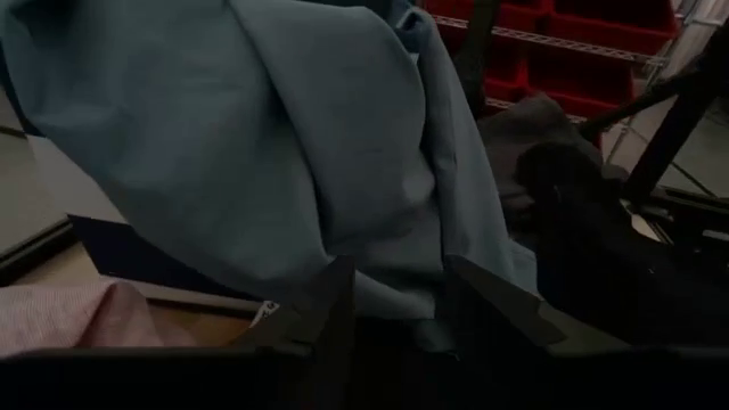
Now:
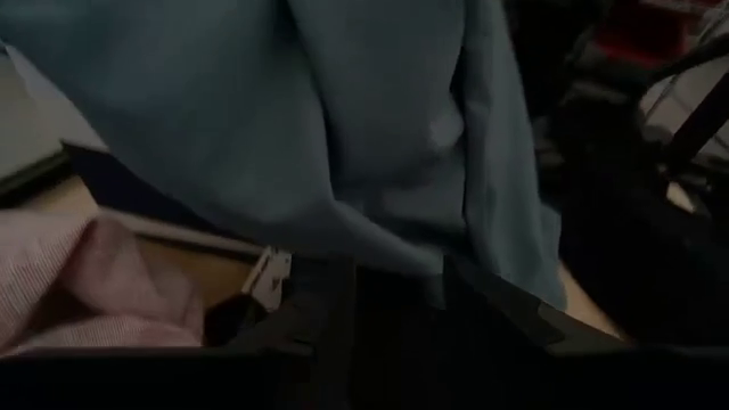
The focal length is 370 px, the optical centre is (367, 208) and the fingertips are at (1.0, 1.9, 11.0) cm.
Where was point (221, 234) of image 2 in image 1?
[221, 294]
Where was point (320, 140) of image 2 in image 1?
[312, 203]
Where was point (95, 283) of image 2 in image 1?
[110, 342]
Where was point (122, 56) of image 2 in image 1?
[144, 145]
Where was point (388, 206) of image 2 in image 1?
[375, 257]
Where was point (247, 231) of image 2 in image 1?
[247, 287]
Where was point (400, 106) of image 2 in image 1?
[377, 170]
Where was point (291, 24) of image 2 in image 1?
[278, 103]
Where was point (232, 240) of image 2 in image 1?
[232, 300]
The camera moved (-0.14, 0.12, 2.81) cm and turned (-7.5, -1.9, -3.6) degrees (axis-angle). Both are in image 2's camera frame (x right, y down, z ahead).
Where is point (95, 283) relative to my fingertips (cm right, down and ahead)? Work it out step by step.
Same point in image 1: (110, 342)
Lens distortion: small
With the camera's turn undone = (110, 342) rotated by (7.5, 1.9, 3.6) degrees = (130, 272)
Disparity in x = 130 - 95 = 35 px
Pixels from centre = 130 - 367 = -237 px
Depth = (focal length * move right - pixels from centre * move ahead) / disparity = (370 * (-0.14) - (-237) * 2.81) / 35 = (-51.8 - (-665.97)) / 35 = 614.17 / 35 = 17.5 cm
Right of the camera ≈ -13.1 cm
Down from the camera ≈ 3.6 cm
From the fingertips = (right, down, depth) - fingertips = (-13.1, 3.6, 17.5) - (1.0, 1.9, 11.0) = (-14.1, 1.7, 6.5) cm
Would closing now pinch that exact spot? no
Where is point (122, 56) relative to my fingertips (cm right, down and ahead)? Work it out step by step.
Same point in image 1: (144, 145)
Lens distortion: small
With the camera's turn undone = (144, 145) rotated by (7.5, 1.9, 3.6) degrees = (159, 82)
Disparity in x = 159 - 122 = 37 px
Pixels from centre = 159 - 367 = -208 px
Depth = (focal length * move right - pixels from centre * move ahead) / disparity = (370 * (-0.14) - (-208) * 2.81) / 37 = (-51.8 - (-584.48)) / 37 = 532.68 / 37 = 14.4 cm
Right of the camera ≈ -9.7 cm
Down from the camera ≈ -6.0 cm
From the fingertips = (right, down, depth) - fingertips = (-9.7, -6.0, 14.4) - (1.0, 1.9, 11.0) = (-10.7, -7.9, 3.4) cm
Would closing now pinch that exact spot? no
